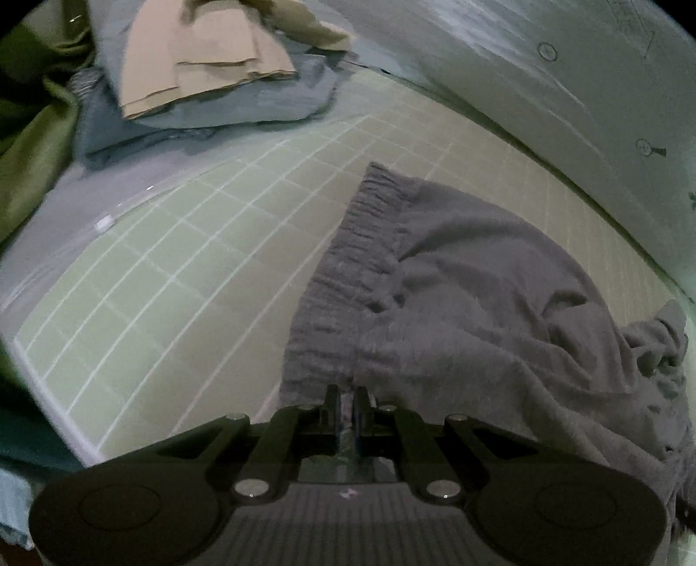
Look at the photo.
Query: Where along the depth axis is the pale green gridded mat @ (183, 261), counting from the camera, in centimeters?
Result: Estimated at 22.3 cm.
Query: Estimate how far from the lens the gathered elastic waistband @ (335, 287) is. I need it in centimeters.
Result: Somewhere near 21.4 cm.
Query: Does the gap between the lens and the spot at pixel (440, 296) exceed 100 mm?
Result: yes
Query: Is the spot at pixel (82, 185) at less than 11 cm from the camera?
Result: no
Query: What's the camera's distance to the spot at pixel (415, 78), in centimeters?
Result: It's roughly 45.5 cm from the lens.
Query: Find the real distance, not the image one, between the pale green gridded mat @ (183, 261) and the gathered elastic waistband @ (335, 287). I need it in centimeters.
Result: Looks like 11.9 cm.
